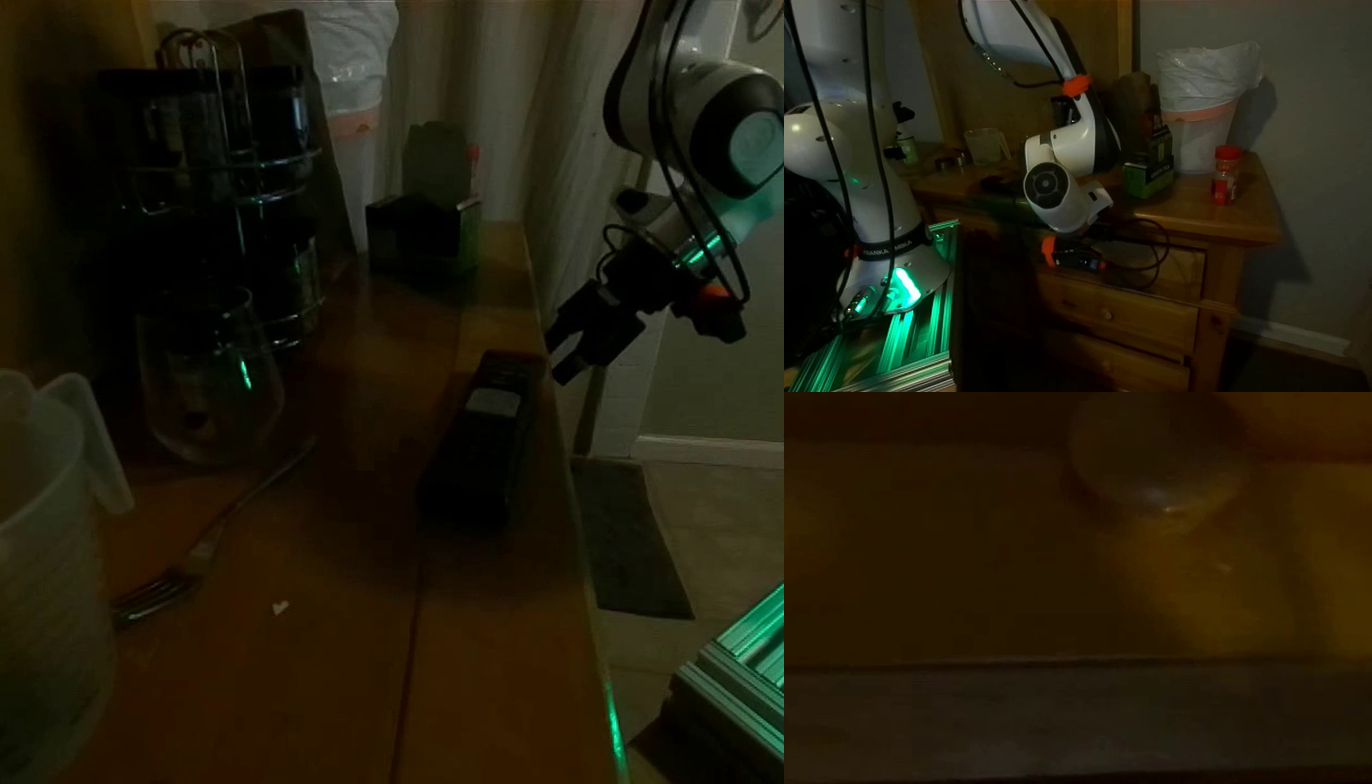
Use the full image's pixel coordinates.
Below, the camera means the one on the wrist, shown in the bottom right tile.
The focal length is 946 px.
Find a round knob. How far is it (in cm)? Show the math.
Position in the image: (1158, 451)
Opposite edges: (1069, 422), (1251, 475)
Span in pixels = sqrt((1251 - 1069)**2 + (475 - 422)**2) = 190 px
Actual span ~ 4.7 cm
Distance from the camera = focal length * actual span / span in pixels = 946 * 4.7 / 190 = 23.4 cm
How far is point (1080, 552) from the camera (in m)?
0.227
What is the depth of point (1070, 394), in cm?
25.9
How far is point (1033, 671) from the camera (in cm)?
21.3
